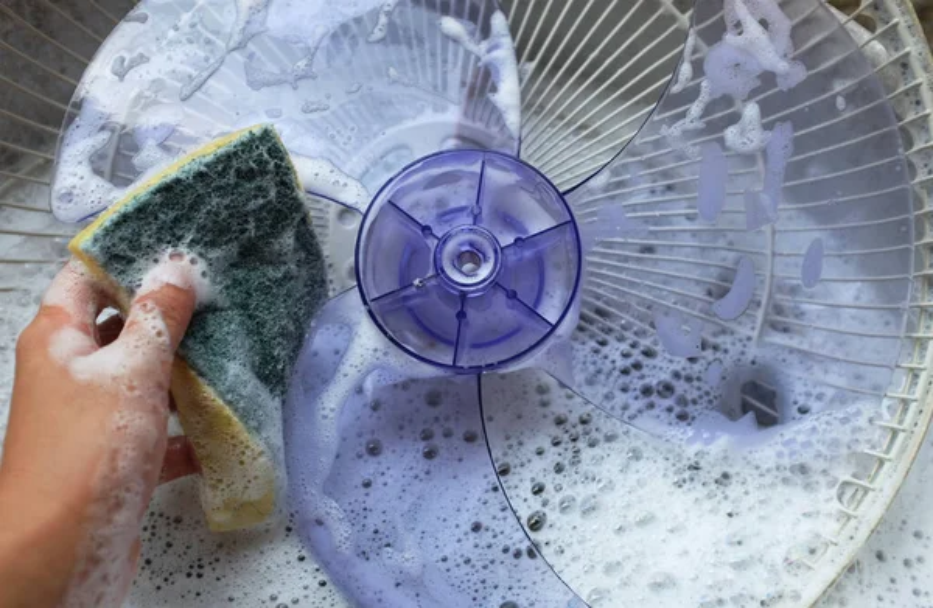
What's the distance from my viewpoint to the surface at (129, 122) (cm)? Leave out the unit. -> 52.7
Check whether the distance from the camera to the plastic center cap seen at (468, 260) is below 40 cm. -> No.
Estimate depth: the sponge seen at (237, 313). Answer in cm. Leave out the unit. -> 48.2
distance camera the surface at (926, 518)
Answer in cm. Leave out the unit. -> 54.2
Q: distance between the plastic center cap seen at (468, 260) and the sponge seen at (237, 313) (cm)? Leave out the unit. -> 9.4
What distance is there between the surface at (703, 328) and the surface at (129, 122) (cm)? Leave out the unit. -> 24.5
